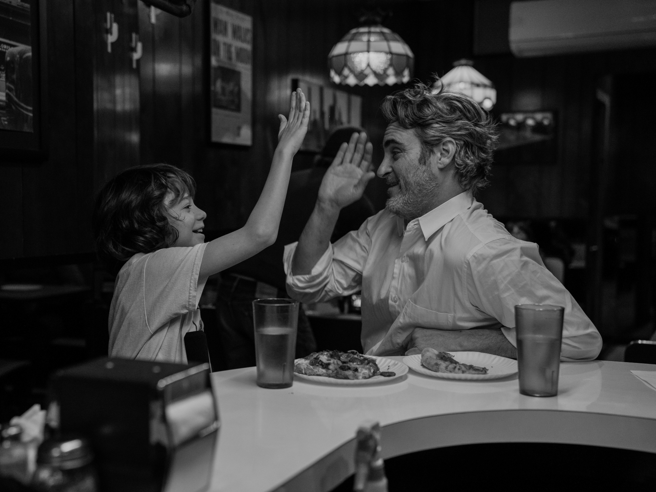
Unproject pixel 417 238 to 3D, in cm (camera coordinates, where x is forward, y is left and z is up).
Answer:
(201, -25, 2)

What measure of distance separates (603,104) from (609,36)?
5.65 feet

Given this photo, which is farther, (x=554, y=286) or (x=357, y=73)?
(x=357, y=73)

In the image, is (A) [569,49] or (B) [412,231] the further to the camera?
(A) [569,49]

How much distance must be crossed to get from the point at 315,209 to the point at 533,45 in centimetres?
439

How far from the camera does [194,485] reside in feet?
2.57

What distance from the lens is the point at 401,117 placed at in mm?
2051

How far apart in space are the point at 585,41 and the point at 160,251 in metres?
4.84

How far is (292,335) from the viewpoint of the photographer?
1.26 metres

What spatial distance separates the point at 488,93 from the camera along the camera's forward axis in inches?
228

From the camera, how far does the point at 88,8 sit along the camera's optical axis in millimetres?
2950

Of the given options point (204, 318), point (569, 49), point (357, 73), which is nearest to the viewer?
point (204, 318)

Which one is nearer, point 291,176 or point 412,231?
point 412,231

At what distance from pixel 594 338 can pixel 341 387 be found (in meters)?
0.62

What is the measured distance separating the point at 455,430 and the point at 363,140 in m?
1.12

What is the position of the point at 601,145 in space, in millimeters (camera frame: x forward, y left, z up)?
(6753, -2508, 919)

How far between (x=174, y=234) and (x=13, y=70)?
1.17 m

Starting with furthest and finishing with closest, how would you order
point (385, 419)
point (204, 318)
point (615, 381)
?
point (204, 318) → point (615, 381) → point (385, 419)

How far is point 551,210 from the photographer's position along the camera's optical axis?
6831 millimetres

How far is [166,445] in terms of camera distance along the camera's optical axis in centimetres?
72

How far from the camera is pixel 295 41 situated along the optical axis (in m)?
4.94

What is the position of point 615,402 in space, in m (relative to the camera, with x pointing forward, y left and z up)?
(1.23, -0.48, -0.26)

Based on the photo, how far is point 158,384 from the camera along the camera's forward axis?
72 centimetres
